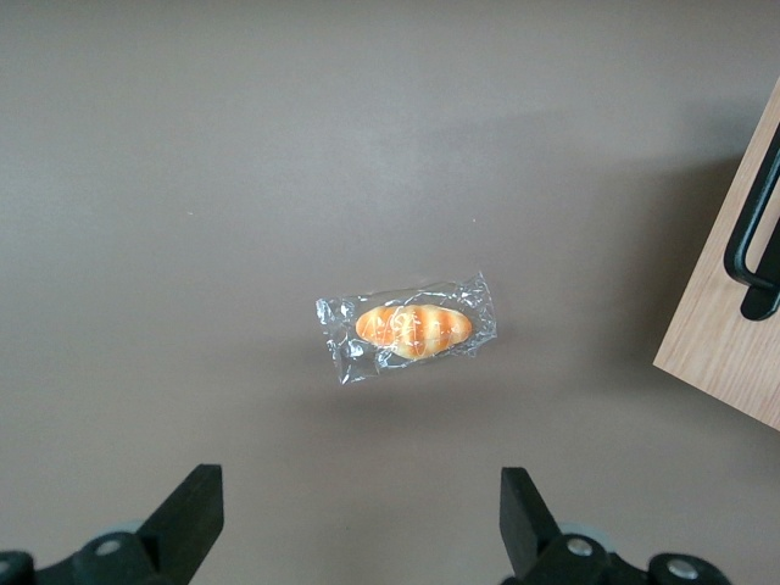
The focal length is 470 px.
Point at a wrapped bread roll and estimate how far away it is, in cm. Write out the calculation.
Position in the image: (413, 330)
Opposite edges: (356, 332), (472, 332)
Span in the image = 472 - 356 = 116 px
Real span ~ 13.4 cm
Distance from the camera = focal length * real span / span in the image = 470 * 13.4 / 116 = 54.3 cm
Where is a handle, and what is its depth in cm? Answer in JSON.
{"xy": [740, 241], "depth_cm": 30.6}
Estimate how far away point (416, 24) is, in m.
0.522
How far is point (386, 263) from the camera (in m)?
0.555
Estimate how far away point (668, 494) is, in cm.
58.3
